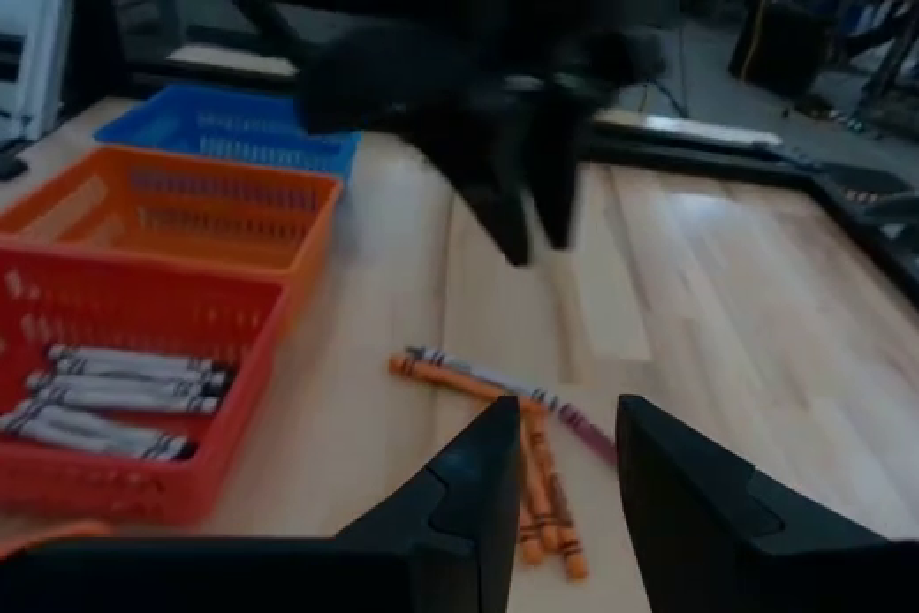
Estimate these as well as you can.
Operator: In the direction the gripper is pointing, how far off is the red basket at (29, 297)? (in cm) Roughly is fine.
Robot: Close to 17 cm.
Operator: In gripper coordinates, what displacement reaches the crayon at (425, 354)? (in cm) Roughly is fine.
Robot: Measured from the fingertips in the gripper frame, the crayon at (425, 354) lies 6 cm to the left, 8 cm down and 21 cm forward.
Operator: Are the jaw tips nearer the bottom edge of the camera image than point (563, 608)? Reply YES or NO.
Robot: NO.
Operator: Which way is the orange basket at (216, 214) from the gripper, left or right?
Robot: I'm going with left.
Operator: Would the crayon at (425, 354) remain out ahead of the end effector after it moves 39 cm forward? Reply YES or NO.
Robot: NO
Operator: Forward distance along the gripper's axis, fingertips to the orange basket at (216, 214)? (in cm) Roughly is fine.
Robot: Roughly 28 cm ahead of the tips.
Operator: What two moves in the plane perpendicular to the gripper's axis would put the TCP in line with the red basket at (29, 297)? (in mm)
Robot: The gripper should go 247 mm to the left and 32 mm down.
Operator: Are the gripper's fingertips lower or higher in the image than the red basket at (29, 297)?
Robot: In the image, the gripper's fingertips appear lower than the red basket at (29, 297).
